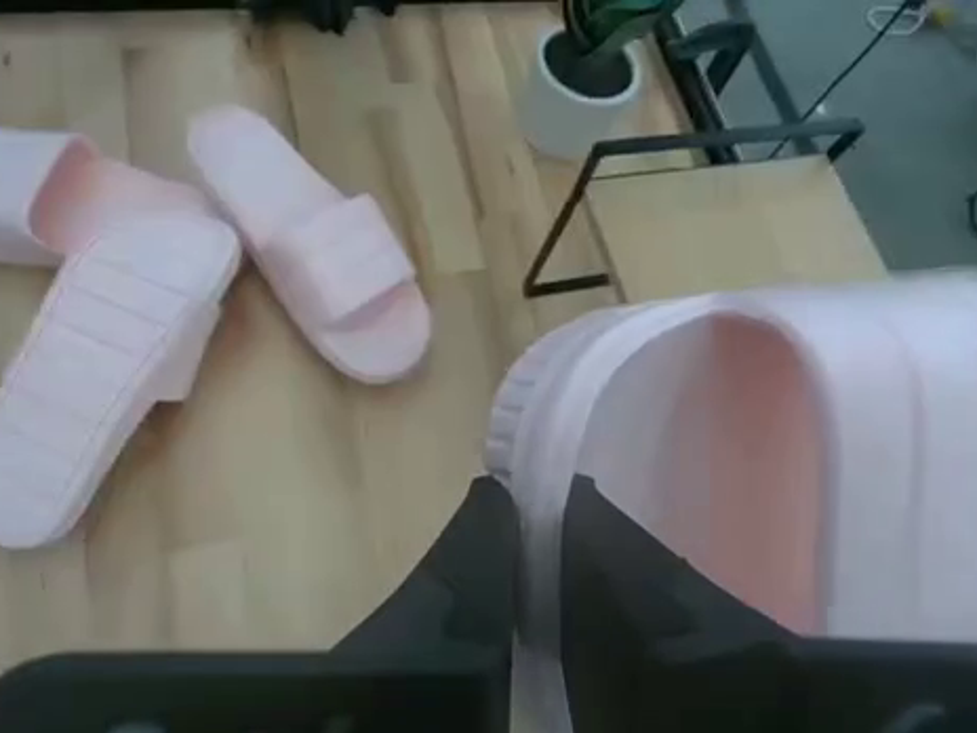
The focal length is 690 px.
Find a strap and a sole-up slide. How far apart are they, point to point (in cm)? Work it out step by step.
Strap: at (335, 255), depth ≈ 47.6 cm
Sole-up slide: at (110, 354), depth ≈ 43.4 cm
Difference in the image plane ≈ 15.3 cm
Depth difference = 47.6 - 43.4 = 4.2 cm
Straight-line distance = √(difference in the image plane² + depth difference²) = √(15.3² + 4.2²) = 15.9 cm
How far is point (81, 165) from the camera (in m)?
0.49
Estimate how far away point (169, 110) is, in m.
0.58
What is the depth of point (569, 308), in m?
0.58
